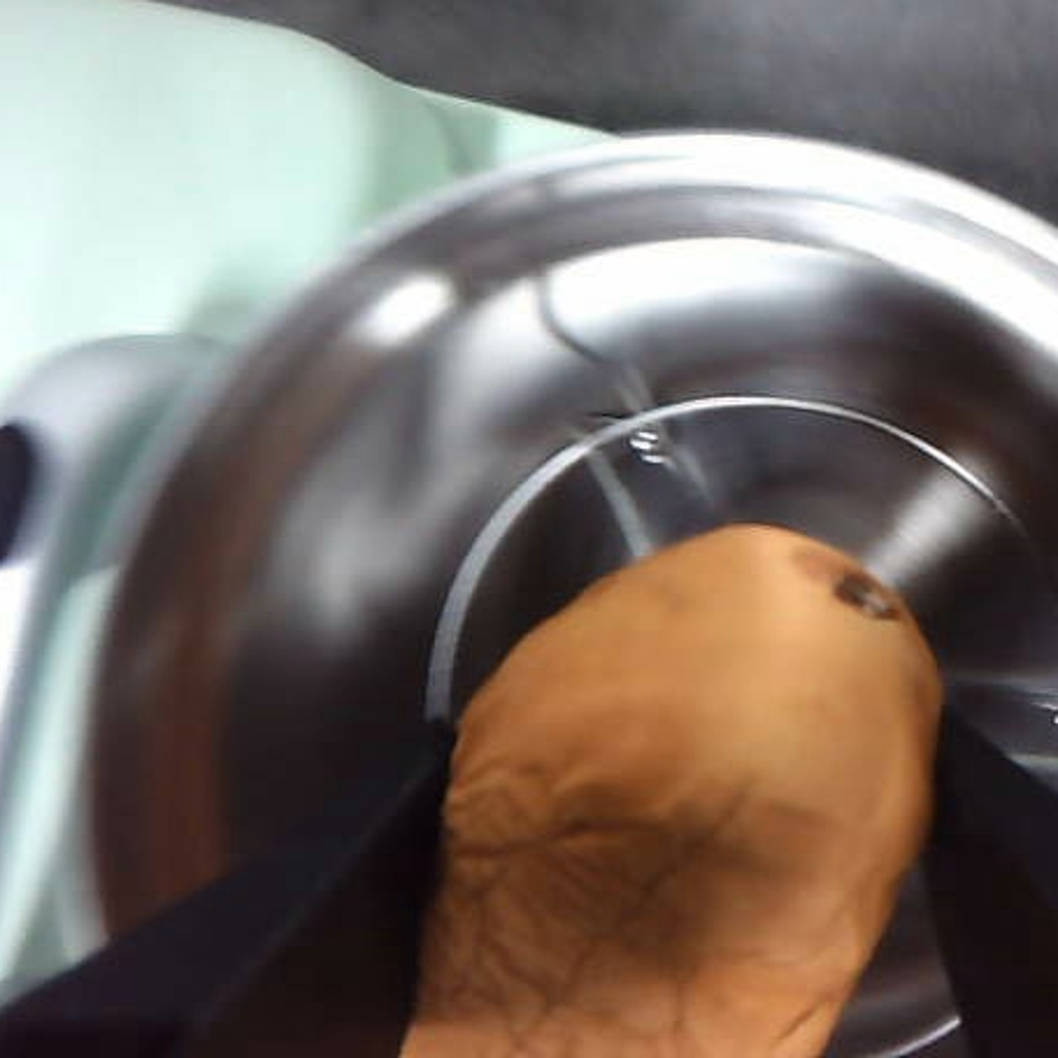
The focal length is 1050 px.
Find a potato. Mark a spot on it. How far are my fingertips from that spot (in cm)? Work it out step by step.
Where the fingertips would meet: at (685, 748), depth ≈ 12.3 cm
Potato: at (691, 791), depth ≈ 9.4 cm
Ahead = object depth − fingertip depth = 9.4 − 12.3 = -2.9 cm
Right of the fingertips ≈ 0.0 cm
Down from the fingertips ≈ -0.3 cm
Distance = √(ahead² + right² + down²) = √((-2.9)² + 0.0² + (-0.3)²) = 2.9 cm
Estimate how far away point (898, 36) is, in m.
0.247
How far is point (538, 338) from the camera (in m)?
0.136
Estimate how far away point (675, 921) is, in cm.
9.4
